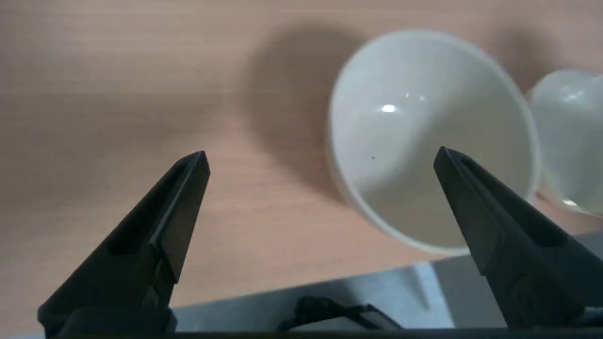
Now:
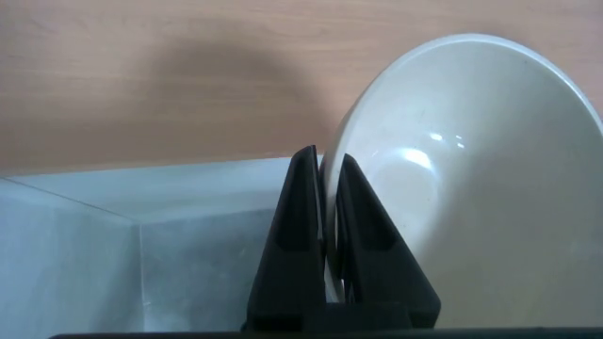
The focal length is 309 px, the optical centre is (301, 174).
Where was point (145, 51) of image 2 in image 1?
[135, 185]
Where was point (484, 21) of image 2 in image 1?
[528, 101]
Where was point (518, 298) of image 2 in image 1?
out of view
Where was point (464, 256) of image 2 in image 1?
out of view
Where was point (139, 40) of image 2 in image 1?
[128, 172]
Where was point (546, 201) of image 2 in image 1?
out of view
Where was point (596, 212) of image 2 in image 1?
out of view
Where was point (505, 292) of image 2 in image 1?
out of view
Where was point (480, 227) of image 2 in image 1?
out of view
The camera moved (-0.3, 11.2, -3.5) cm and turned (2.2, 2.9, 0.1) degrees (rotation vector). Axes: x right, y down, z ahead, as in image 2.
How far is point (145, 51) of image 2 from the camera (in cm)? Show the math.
In image 1: (135, 185)
Lens distortion: small
Without the rotation = (135, 185) rotated by (-2.2, -2.9, -0.1) degrees = (114, 198)
Disparity in y = 198 - 51 = 147 px
Pixels from centre = 198 - 174 = 24 px
Depth = (focal length × move down - pixels from centre × move ahead) / disparity = (309 × 11.2 - 24 × (-3.5)) / 147 = (3460.8 - (-84)) / 147 = 3544.8 / 147 = 24.1 cm
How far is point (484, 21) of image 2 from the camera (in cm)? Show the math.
In image 1: (528, 101)
Lens distortion: small
Without the rotation = (528, 101) rotated by (-2.2, -2.9, -0.1) degrees = (503, 115)
Disparity in y = 115 - 21 = 94 px
Pixels from centre = 115 - 174 = -59 px
Depth = (focal length × move down - pixels from centre × move ahead) / disparity = (309 × 11.2 - (-59) × (-3.5)) / 94 = (3460.8 - 206.5) / 94 = 3254.3 / 94 = 34.6 cm
